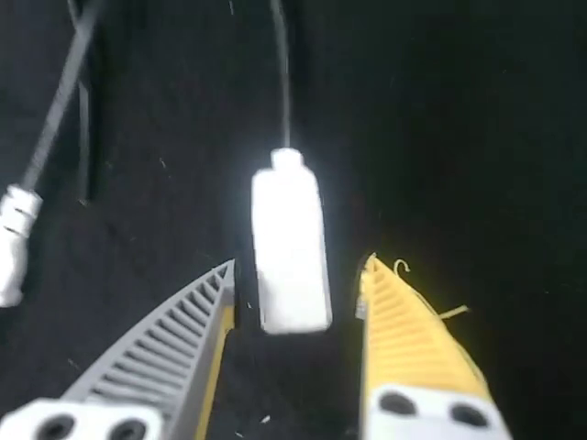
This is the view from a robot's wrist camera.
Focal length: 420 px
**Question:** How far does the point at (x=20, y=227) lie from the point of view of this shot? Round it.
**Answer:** 15 centimetres.

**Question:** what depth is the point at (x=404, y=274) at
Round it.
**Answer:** 15 centimetres.

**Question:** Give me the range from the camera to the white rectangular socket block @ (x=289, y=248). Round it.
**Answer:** 12 centimetres.

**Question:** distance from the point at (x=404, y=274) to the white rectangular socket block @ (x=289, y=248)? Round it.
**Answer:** 5 centimetres.

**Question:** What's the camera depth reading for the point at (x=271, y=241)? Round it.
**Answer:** 12 centimetres.

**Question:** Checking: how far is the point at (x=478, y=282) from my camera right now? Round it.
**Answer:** 15 centimetres.

